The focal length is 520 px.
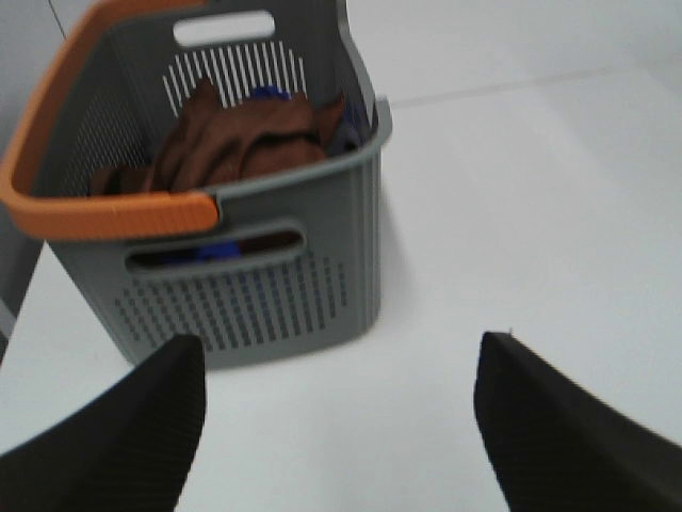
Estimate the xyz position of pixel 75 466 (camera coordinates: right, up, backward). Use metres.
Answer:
(-0.034, -0.030, -0.068)

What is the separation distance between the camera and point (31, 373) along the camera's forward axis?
47.3 cm

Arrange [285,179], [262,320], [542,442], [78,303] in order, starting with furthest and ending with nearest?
[78,303] → [262,320] → [285,179] → [542,442]

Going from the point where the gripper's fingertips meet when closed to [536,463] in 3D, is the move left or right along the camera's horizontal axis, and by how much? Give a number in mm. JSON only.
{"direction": "right", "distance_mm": 34}

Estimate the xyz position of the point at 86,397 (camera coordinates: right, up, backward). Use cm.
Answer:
(-21.5, -14.0, -45.2)

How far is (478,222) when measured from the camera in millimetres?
564

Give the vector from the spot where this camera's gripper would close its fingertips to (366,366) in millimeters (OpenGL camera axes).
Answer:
(23, -83, -330)

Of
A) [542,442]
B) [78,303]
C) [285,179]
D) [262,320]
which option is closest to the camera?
[542,442]

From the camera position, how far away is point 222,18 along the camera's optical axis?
60.8 centimetres

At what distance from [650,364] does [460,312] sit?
0.505ft

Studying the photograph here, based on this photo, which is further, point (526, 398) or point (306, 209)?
point (306, 209)

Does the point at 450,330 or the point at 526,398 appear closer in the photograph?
the point at 526,398

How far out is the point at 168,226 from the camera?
31.9 cm

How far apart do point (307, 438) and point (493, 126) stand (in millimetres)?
469

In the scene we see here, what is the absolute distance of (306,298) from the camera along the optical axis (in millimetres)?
404

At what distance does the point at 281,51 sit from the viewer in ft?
2.091

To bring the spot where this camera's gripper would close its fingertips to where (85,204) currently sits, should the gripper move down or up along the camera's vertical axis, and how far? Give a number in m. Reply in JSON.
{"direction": "up", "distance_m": 0.049}

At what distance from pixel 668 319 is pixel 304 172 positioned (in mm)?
355

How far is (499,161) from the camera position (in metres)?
0.636

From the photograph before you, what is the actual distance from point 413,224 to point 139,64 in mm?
363

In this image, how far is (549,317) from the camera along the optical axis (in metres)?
0.470

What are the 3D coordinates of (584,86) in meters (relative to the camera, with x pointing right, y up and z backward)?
(0.344, 0.204, -0.745)

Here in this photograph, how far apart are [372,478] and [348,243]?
0.562 ft

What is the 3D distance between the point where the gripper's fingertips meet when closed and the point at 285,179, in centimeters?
20.6

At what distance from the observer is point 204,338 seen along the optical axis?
41.6cm

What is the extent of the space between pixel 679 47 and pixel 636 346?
0.586 m
